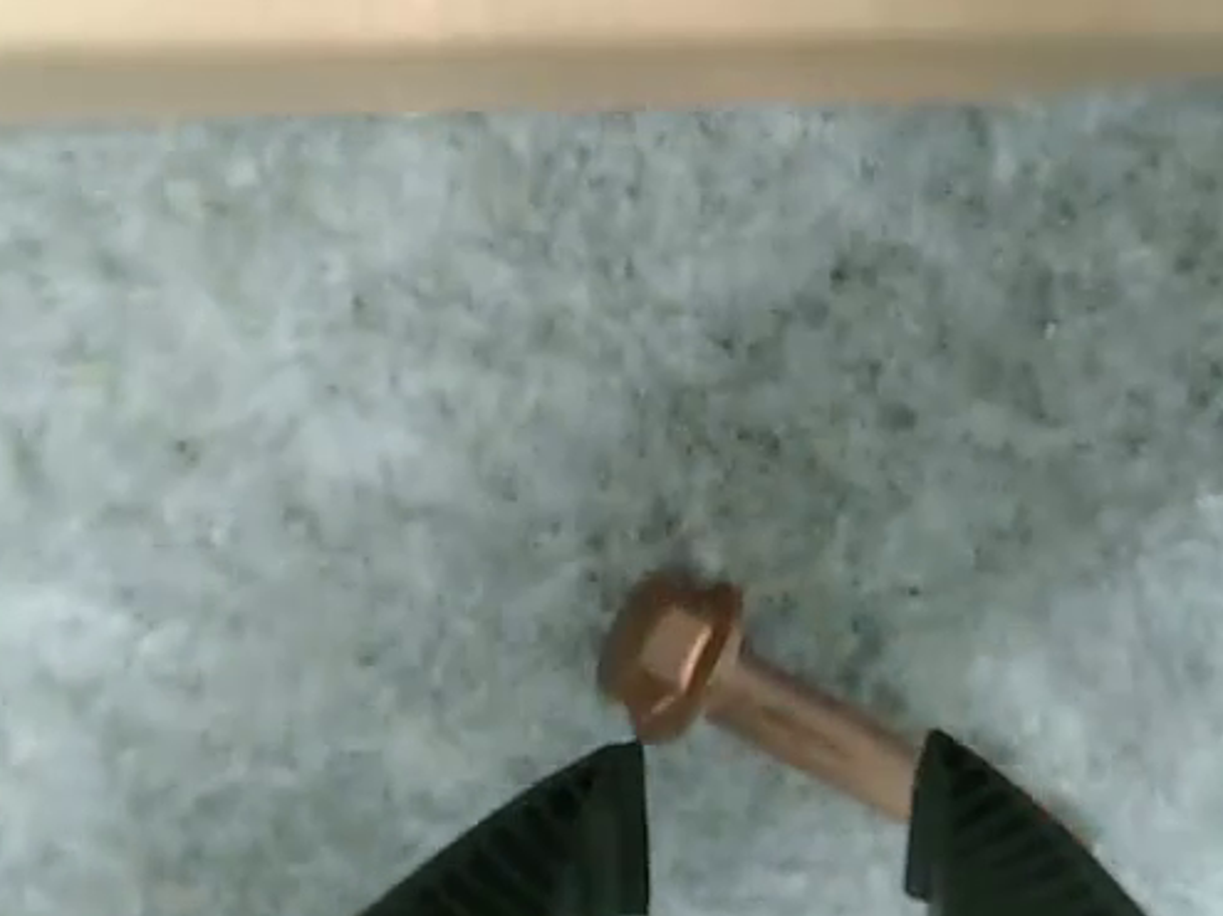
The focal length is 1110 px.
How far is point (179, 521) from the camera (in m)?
0.131
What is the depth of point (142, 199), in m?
0.120
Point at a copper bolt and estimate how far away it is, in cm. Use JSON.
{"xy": [674, 654], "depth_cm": 12.9}
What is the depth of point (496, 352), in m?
0.130
